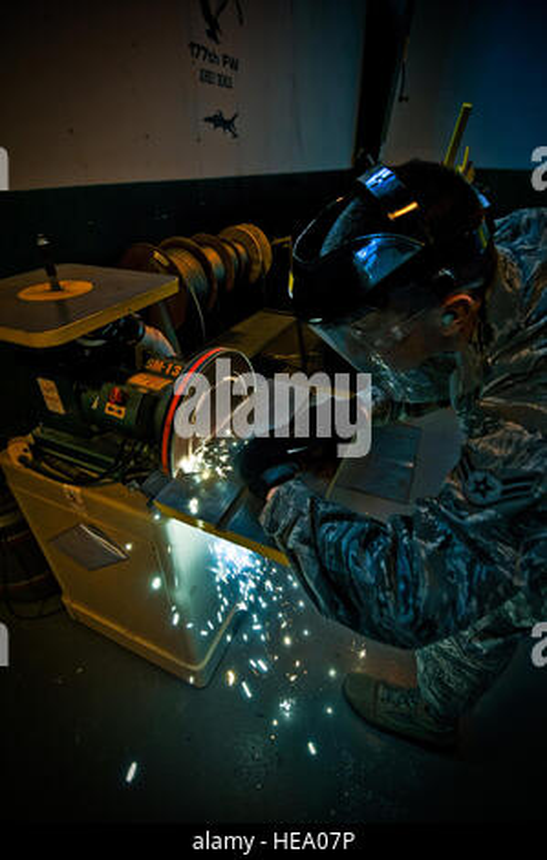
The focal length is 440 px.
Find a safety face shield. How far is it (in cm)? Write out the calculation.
Pixel: (381, 280)
Edge pixels: (372, 169), (394, 396)
Apparent size = √((394 − 372)² + (396 − 169)²) = 228 px
Real size ≈ 33.0 cm
Depth = focal length × real size / apparent size = 440 × 33.0 / 228 = 63.7 cm
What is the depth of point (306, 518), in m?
0.69
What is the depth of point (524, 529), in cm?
60.4
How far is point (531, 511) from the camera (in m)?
0.60
